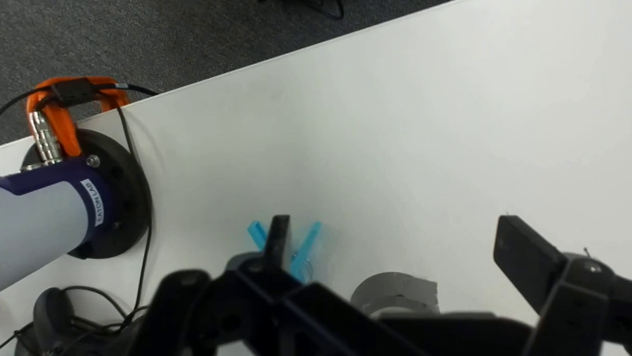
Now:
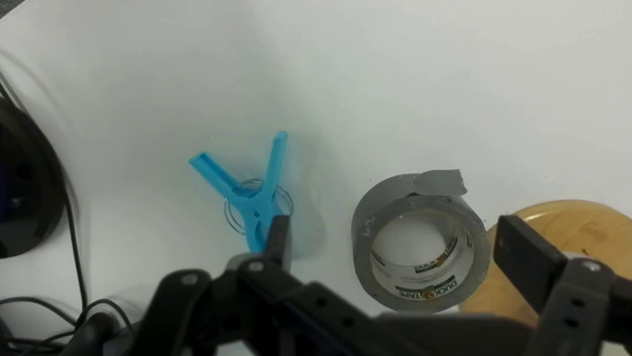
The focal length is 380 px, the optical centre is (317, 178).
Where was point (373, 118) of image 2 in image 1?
[385, 230]
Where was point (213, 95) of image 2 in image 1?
[276, 186]
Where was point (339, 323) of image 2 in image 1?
on the gripper
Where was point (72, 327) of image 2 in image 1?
[122, 320]
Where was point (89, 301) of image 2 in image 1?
[141, 304]
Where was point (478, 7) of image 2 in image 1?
[473, 177]
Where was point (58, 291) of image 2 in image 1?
[120, 290]
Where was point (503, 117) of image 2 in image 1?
[477, 252]
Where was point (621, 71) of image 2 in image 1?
[565, 243]
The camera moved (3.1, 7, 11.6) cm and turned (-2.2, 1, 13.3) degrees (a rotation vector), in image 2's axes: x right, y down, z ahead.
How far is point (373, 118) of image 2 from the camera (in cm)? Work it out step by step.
Match in image 1: (385, 230)
Lens distortion: small
Corrected for the turn = (385, 230) rotated by (2.2, -1, -13.3) degrees = (386, 199)
Disparity in y = 199 - 118 = 81 px
Pixels from centre = 199 - 178 = 21 px
Depth = (focal length × move down - pixels from centre × move ahead) / disparity = (380 × 7 - 21 × 11.6) / 81 = (2660 - 243.6) / 81 = 2416.4 / 81 = 29.8 cm
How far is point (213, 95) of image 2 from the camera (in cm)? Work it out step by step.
Match in image 1: (276, 186)
Lens distortion: small
Corrected for the turn = (276, 186) rotated by (2.2, -1, -13.3) degrees = (271, 182)
Disparity in y = 182 - 95 = 87 px
Pixels from centre = 182 - 178 = 4 px
Depth = (focal length × move down - pixels from centre × move ahead) / disparity = (380 × 7 - 4 × 11.6) / 87 = (2660 - 46.4) / 87 = 2613.6 / 87 = 30.0 cm
